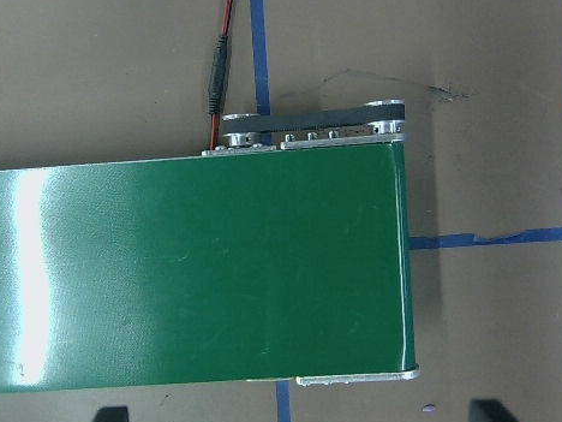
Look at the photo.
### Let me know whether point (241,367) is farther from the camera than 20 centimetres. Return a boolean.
True

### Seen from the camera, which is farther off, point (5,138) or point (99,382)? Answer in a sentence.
Seen from the camera, of point (5,138) and point (99,382) the further one is point (5,138).

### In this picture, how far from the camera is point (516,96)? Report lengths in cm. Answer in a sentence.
Point (516,96) has a depth from the camera of 42.3 centimetres.

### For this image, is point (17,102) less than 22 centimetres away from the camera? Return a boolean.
False

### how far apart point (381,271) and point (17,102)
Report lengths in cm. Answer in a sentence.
The actual distance between point (381,271) and point (17,102) is close to 30.2 centimetres.

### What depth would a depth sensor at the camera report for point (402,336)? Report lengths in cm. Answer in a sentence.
Point (402,336) is at a depth of 36.9 centimetres.

